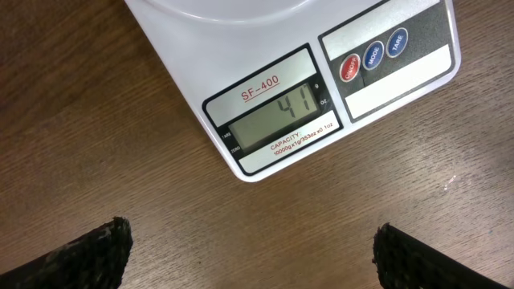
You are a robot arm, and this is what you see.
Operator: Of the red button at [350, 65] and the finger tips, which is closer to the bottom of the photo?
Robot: The finger tips
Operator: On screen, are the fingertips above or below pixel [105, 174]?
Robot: Below
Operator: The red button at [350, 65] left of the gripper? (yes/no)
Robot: No
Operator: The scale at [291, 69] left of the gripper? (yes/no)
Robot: No
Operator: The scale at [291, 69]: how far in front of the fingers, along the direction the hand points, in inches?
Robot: About 3.1 inches
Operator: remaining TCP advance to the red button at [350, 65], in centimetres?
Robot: About 8.2 centimetres
